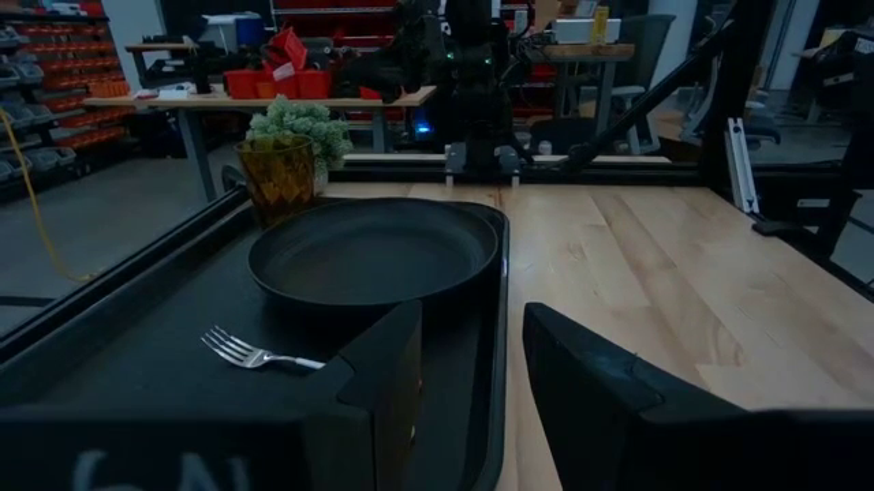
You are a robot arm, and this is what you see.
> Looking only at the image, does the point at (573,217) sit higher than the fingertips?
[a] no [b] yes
[b]
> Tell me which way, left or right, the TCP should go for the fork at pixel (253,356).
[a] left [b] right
[a]
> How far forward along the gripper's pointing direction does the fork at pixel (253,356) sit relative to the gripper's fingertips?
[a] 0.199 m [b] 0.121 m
[a]
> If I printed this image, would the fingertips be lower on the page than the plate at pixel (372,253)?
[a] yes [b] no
[a]
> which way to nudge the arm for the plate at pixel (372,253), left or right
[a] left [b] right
[a]
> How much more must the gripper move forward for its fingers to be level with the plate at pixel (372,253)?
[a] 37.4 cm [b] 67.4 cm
[a]
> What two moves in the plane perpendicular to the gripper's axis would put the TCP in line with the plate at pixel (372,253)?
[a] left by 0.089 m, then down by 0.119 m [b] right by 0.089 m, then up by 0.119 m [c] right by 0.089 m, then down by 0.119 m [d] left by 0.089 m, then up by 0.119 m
[a]
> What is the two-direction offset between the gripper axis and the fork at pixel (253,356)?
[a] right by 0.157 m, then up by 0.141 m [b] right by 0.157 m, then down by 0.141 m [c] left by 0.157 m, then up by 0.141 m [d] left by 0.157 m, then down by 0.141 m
[d]
